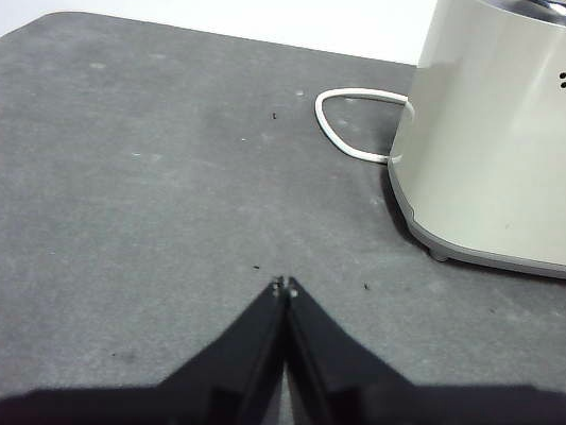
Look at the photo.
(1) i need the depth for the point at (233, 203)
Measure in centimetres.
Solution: about 37 centimetres
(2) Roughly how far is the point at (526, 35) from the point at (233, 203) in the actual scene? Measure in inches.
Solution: about 9 inches
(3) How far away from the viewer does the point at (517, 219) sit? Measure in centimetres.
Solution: about 31 centimetres
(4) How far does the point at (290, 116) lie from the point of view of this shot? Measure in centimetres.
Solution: about 53 centimetres
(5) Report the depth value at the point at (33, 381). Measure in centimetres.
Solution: about 23 centimetres
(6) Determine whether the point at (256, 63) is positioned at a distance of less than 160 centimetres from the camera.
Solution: yes
